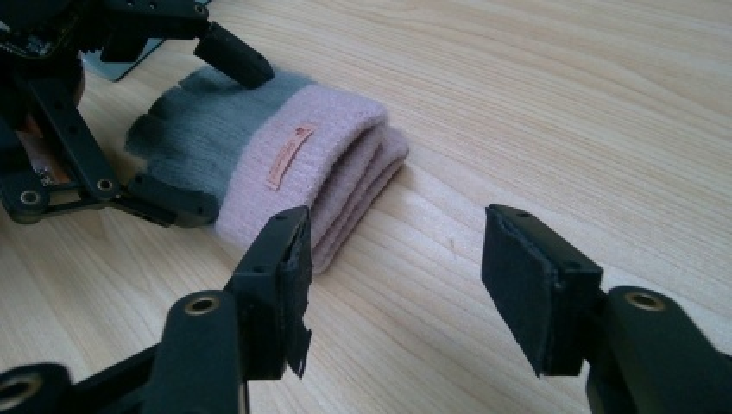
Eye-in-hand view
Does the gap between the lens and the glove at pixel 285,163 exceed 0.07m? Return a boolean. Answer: True
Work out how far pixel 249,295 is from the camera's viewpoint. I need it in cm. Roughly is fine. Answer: Close to 7cm.
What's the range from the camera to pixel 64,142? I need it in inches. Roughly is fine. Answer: About 5in.
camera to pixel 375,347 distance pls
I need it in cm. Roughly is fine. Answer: 15cm from the camera.
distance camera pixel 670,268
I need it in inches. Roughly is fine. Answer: It's roughly 6in from the lens.
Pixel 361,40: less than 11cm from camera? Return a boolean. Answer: False
